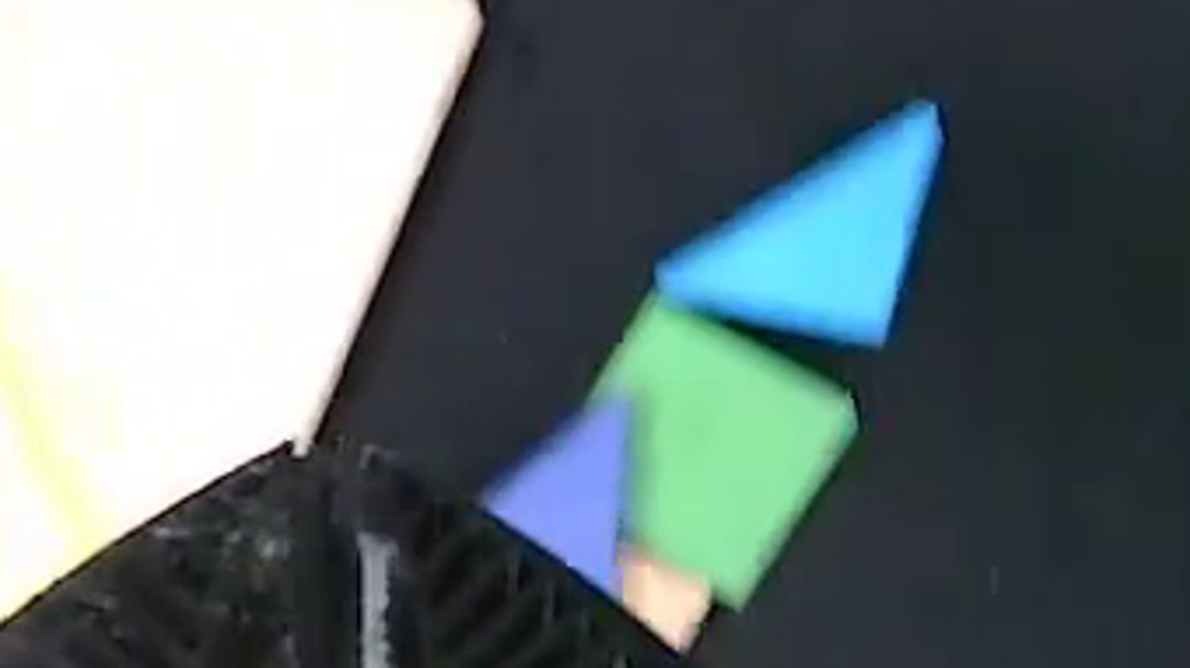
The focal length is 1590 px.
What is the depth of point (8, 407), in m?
0.246
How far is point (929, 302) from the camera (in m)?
0.251
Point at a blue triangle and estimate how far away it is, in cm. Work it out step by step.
Location: (810, 260)
Endpoints: (788, 184), (884, 335)
Span in pixels = √((884 − 788)² + (335 − 184)²) = 179 px
Real span ≈ 2.9 cm
Depth = focal length × real span ÷ span in pixels = 1590 × 2.9 ÷ 179 = 25.8 cm
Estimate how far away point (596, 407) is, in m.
0.247
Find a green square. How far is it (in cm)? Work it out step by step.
Location: (740, 428)
Endpoints: (602, 379), (802, 509)
Span in pixels = √((802 − 602)² + (509 − 379)²) = 239 px
Real span ≈ 3.8 cm
Depth = focal length × real span ÷ span in pixels = 1590 × 3.8 ÷ 239 = 25.3 cm
